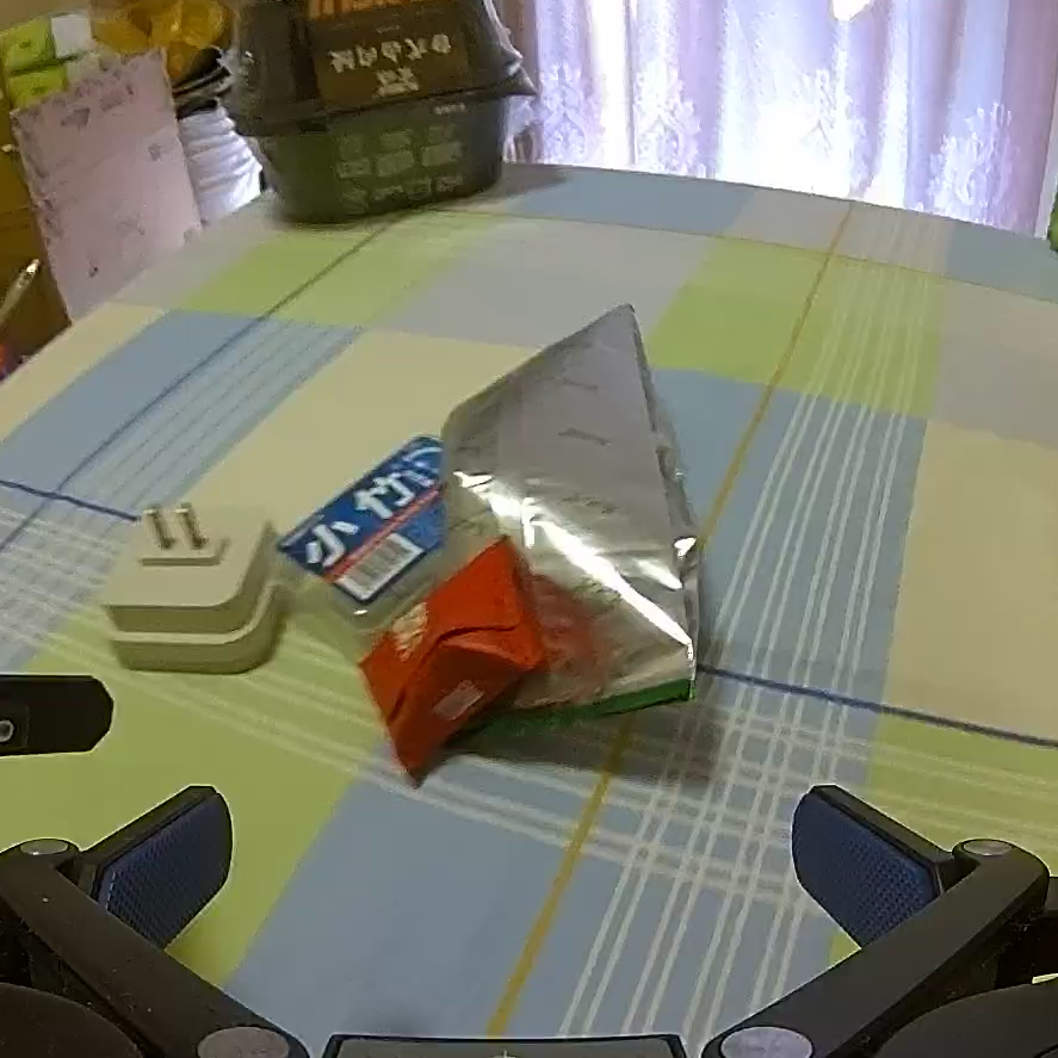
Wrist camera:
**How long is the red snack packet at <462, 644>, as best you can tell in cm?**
5.6 cm

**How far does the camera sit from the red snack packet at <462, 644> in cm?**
24.6 cm

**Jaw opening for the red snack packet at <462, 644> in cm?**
3.7 cm

